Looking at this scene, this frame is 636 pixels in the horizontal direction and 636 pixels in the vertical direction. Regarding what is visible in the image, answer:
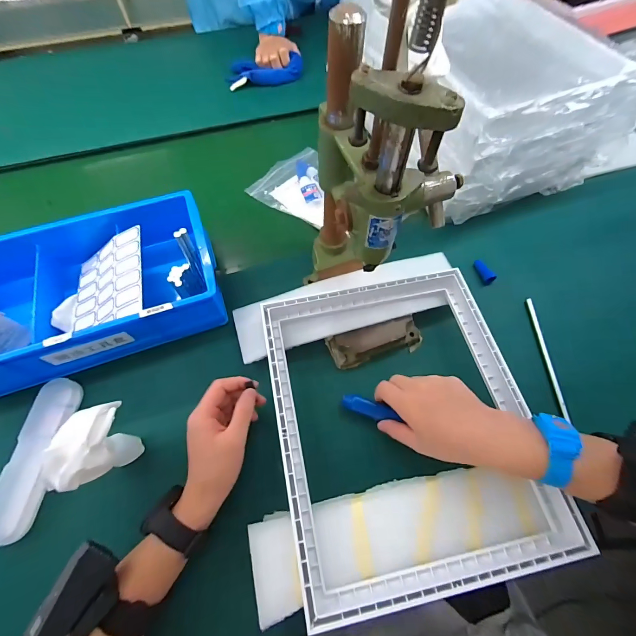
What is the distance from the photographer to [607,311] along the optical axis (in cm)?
51.5

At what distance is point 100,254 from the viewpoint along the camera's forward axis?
485 millimetres

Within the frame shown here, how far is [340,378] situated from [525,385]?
258mm

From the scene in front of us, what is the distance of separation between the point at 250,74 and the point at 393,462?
0.824 metres

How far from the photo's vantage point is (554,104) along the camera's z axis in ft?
1.301

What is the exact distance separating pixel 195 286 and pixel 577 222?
23.92 inches

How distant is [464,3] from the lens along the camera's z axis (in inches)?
21.03

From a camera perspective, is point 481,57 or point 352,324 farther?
point 481,57

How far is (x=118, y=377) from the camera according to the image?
46.3 cm

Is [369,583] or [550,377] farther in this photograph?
[550,377]

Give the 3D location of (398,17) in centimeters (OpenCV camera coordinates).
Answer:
(4.9, -18.2, 19.2)

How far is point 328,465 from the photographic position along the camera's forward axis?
39.3 centimetres

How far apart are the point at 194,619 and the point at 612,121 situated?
32.37 inches

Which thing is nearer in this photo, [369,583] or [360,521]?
[369,583]

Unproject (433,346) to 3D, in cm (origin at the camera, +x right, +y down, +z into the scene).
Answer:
(16.3, 3.8, 46.4)

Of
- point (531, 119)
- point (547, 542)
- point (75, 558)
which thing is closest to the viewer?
point (75, 558)

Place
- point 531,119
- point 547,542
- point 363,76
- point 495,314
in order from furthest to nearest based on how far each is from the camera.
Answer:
point 495,314, point 531,119, point 547,542, point 363,76

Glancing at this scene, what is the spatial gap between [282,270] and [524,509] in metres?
0.467

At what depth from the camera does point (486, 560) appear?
32.3 cm

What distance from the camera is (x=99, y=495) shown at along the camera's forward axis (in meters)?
0.390

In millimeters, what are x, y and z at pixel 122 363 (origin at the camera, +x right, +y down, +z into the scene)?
(-281, 65, 477)

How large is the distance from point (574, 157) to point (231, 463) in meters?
0.646

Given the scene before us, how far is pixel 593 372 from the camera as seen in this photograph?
0.532 metres
